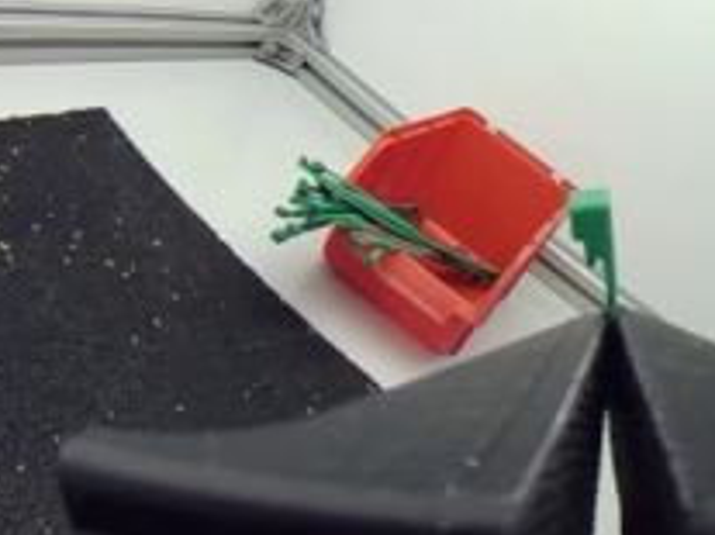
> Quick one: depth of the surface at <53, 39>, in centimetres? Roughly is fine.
approx. 64 centimetres
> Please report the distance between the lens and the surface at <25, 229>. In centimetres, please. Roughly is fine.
approx. 46 centimetres
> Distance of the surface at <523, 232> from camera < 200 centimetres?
yes
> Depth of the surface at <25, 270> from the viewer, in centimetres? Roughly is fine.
approx. 44 centimetres
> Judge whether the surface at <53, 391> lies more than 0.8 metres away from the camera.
no
